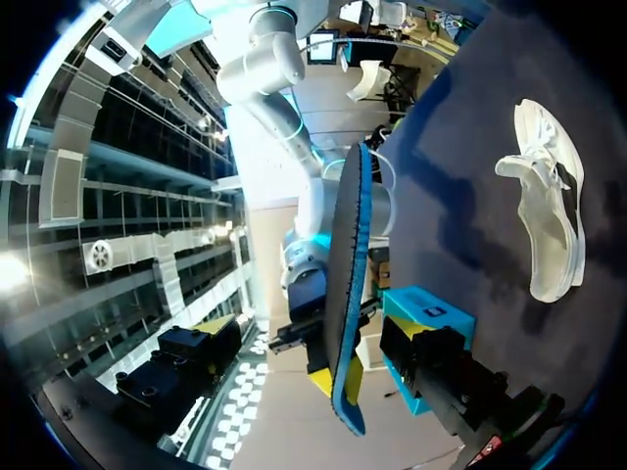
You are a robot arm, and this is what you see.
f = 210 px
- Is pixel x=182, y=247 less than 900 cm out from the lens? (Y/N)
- Y
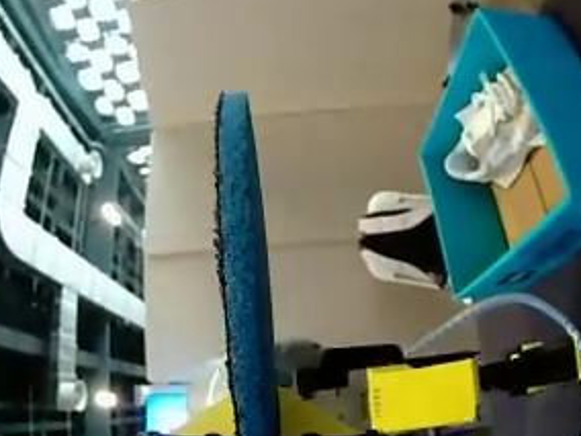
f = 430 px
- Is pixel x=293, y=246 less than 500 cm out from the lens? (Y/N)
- Y
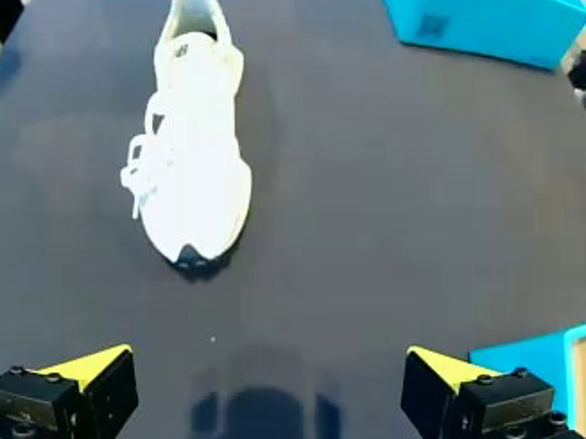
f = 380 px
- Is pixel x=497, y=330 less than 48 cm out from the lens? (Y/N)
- Y
